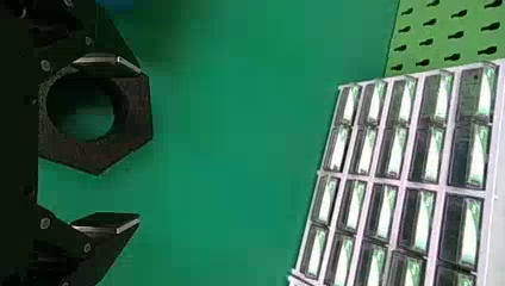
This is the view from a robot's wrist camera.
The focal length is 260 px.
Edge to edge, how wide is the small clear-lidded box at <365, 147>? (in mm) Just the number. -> 30
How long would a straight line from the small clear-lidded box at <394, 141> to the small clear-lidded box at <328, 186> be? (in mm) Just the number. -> 114
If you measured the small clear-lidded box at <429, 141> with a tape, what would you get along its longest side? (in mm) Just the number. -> 72
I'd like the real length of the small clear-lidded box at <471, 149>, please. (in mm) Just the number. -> 74
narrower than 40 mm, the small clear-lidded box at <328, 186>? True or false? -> true
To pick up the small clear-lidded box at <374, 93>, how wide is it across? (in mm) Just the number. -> 30
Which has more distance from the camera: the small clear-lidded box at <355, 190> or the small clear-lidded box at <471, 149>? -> small clear-lidded box at <355, 190>
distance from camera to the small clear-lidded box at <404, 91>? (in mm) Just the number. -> 364
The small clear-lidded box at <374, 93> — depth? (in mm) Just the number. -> 396
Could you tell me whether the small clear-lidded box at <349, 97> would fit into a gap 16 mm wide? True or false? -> false
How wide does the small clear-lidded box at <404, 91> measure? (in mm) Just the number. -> 30
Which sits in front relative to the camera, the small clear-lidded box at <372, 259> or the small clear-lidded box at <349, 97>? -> small clear-lidded box at <372, 259>
